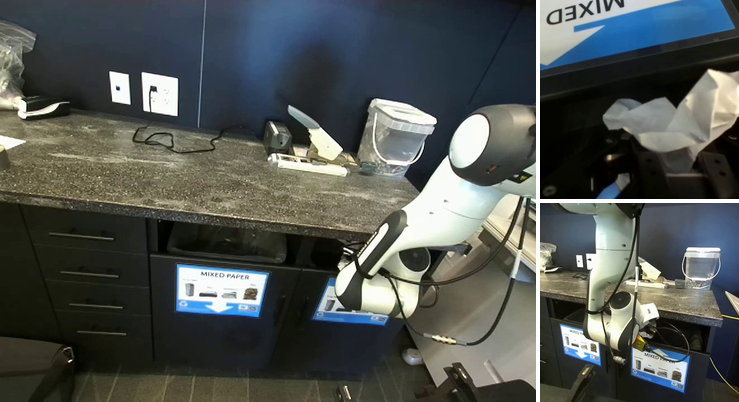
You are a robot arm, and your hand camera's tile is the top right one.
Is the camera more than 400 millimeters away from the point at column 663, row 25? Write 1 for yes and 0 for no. 0
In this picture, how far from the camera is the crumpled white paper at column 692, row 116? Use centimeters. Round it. Looks like 13 centimeters.
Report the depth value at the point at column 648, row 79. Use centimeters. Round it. I'd estimate 15 centimeters.
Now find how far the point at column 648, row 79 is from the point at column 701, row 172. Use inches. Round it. My estimate is 3 inches.
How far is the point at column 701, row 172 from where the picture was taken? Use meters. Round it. Around 0.10 meters.
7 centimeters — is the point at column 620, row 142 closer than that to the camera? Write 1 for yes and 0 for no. 0
